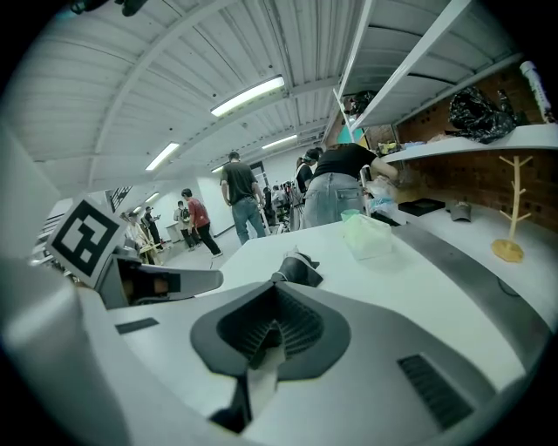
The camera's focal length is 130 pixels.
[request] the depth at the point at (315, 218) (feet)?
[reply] Approximately 2.5 feet
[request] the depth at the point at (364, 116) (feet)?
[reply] Approximately 2.7 feet
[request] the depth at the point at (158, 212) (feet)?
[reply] Approximately 15.0 feet
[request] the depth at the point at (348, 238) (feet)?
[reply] Approximately 1.1 feet
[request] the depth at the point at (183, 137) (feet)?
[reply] Approximately 7.7 feet
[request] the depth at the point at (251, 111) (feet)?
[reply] Approximately 7.0 feet
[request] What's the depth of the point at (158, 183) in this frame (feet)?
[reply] Approximately 13.3 feet
